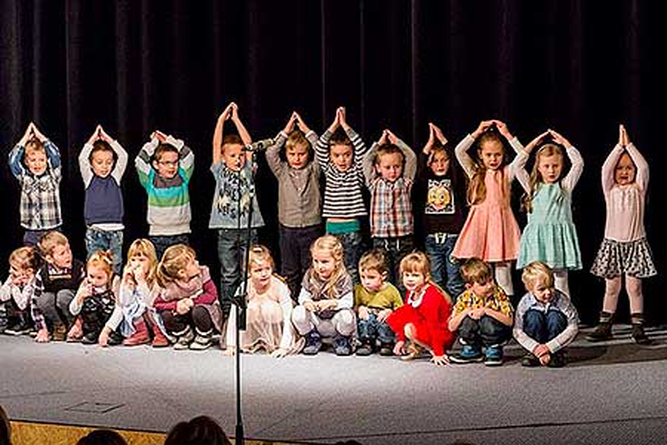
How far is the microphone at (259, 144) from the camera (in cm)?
645.4
